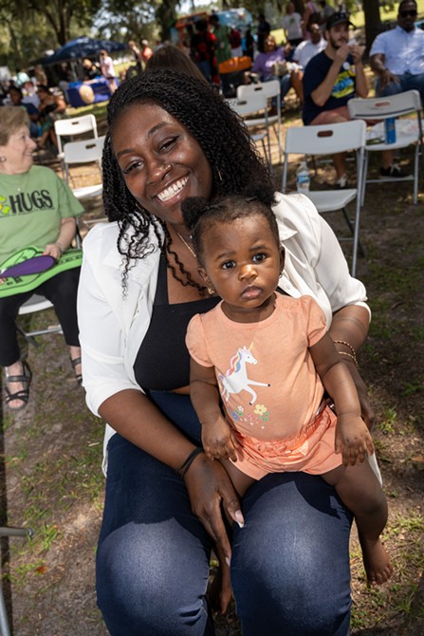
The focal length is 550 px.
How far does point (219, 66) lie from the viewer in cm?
1387

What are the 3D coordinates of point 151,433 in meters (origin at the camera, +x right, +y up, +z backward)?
(-0.21, -0.40, -1.94)

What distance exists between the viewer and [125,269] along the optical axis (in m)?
2.04

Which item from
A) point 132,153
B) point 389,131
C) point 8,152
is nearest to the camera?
point 132,153

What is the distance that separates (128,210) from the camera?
7.31 feet

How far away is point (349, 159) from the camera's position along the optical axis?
7.79 m

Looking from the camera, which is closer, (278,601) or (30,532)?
(278,601)

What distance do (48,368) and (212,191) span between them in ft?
10.3

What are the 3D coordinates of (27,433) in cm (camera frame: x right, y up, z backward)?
(-132, -82, -396)

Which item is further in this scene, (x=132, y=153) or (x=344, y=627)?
(x=132, y=153)

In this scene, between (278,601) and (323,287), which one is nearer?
(278,601)

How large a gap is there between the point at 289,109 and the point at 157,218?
1138cm

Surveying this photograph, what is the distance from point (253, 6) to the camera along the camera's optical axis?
33750mm

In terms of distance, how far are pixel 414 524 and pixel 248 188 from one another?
1758 millimetres

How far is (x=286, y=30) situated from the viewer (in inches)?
649

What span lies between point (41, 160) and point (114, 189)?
11.9m

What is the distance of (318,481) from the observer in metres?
1.72

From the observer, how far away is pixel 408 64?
761cm

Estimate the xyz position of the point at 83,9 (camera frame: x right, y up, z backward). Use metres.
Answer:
(-7.52, 18.09, -32.53)

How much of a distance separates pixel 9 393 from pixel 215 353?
309 centimetres

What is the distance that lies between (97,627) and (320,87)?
6481 mm

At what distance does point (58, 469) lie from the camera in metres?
3.50

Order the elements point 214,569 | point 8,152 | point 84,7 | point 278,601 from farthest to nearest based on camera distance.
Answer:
1. point 84,7
2. point 8,152
3. point 214,569
4. point 278,601
